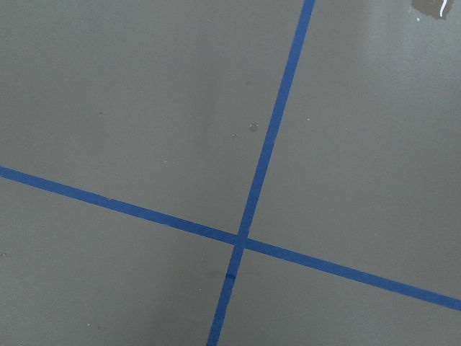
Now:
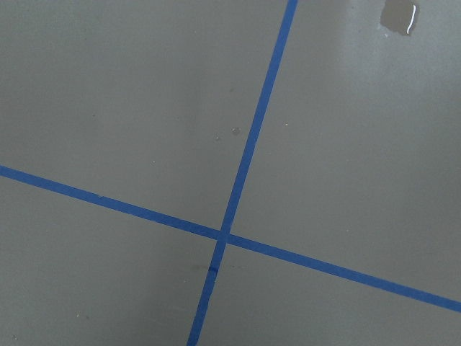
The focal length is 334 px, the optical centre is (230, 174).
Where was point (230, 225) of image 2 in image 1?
[248, 229]
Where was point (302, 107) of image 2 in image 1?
[325, 100]
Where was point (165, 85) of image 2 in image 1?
[176, 78]
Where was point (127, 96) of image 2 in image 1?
[135, 91]
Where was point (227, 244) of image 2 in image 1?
[245, 249]
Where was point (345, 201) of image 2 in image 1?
[373, 202]
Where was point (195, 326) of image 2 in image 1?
[212, 336]
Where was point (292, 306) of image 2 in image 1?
[315, 315]
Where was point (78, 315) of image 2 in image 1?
[88, 324]
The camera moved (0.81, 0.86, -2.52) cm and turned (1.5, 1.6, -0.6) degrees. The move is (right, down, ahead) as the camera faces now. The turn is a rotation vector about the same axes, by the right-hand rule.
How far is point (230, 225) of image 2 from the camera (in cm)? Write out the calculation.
In image 1: (248, 229)
Lens distortion: small
Corrected for the turn = (248, 229) rotated by (-1.5, -1.6, 0.6) degrees = (238, 238)
Shift in y = 238 − 225 = 13 px
Pixels from centre = 238 − 174 = 64 px
Depth = (focal length × move down − pixels from centre × move ahead) / shift = (334 × 0.86 − 64 × (-2.52)) / 13 = (287.24 − (-161.28)) / 13 = 448.52 / 13 = 34.5 cm
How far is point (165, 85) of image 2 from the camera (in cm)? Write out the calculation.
In image 1: (176, 78)
Lens distortion: small
Corrected for the turn = (176, 78) rotated by (-1.5, -1.6, 0.6) degrees = (168, 86)
Shift in x = 168 − 165 = 3 px, too small to triangulate
Depth by eye ≈ 35.2 cm
